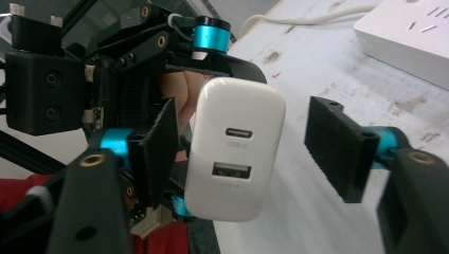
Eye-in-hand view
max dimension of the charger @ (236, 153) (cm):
4.6
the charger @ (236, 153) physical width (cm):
2.6
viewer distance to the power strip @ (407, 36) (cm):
16.0
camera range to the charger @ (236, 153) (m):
0.072
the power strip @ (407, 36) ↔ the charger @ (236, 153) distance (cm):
16.9
